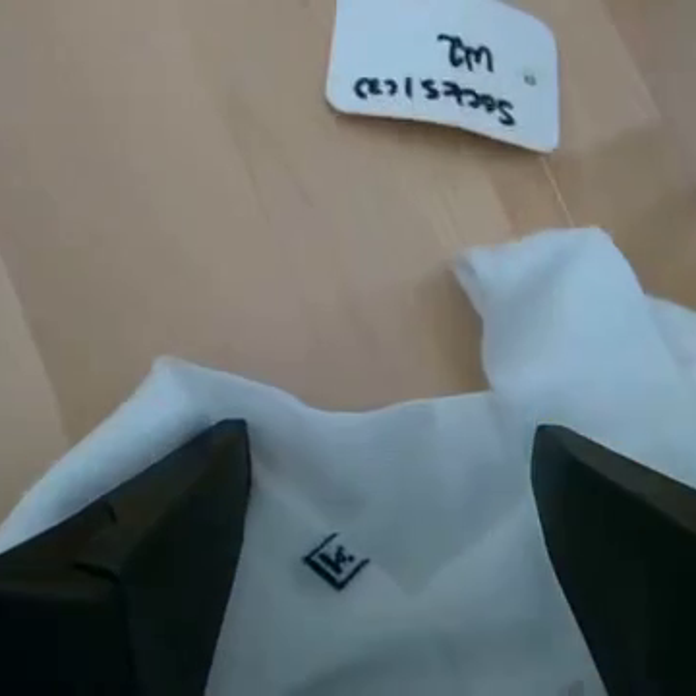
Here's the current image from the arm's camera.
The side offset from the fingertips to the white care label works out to 0.01 m to the right.
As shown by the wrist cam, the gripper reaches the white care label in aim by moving up.
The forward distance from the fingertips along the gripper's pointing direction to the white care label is 0.05 m.
